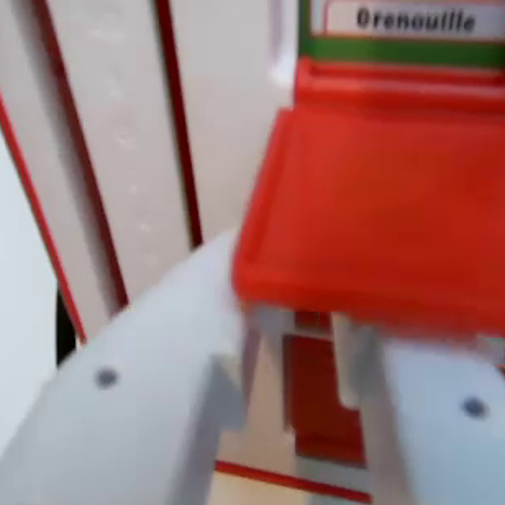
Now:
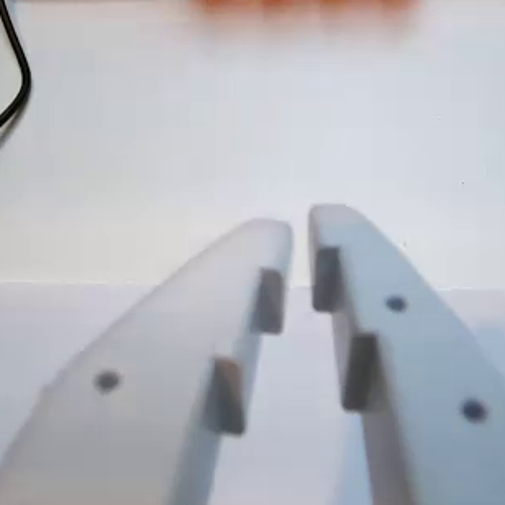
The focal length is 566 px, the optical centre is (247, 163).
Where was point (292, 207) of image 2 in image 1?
out of view
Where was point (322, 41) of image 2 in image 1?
out of view
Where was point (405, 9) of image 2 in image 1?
out of view
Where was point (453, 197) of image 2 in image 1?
out of view
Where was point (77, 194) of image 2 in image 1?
out of view
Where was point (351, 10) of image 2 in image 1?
out of view
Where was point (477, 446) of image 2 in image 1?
on the gripper
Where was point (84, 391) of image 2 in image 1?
on the gripper
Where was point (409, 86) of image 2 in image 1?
out of view
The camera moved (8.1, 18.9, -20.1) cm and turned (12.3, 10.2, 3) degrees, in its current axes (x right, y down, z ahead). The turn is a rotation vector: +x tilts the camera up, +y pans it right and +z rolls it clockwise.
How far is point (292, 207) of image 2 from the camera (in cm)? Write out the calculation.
In image 1: out of view, so can't triangulate
Depth by eye ~ 25.8 cm
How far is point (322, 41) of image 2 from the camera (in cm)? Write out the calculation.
In image 1: out of view, so can't triangulate
Depth by eye ~ 29.3 cm
